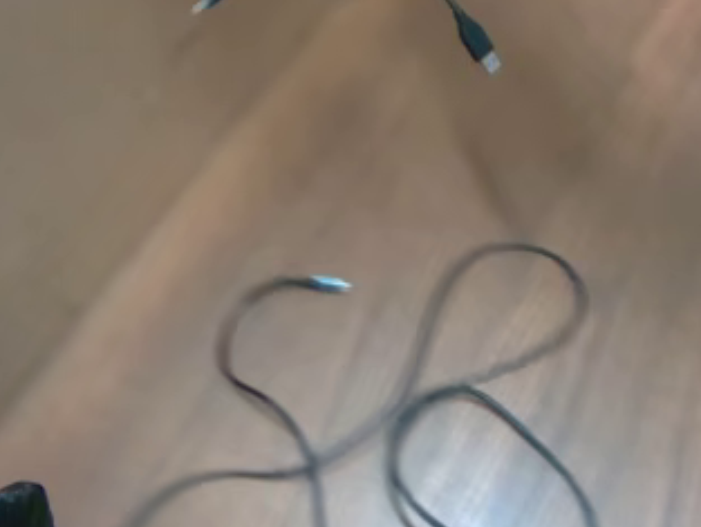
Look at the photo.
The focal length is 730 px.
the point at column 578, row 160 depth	70 centimetres
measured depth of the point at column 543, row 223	67 centimetres
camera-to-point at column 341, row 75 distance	83 centimetres
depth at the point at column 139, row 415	66 centimetres
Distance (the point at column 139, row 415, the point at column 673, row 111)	59 centimetres
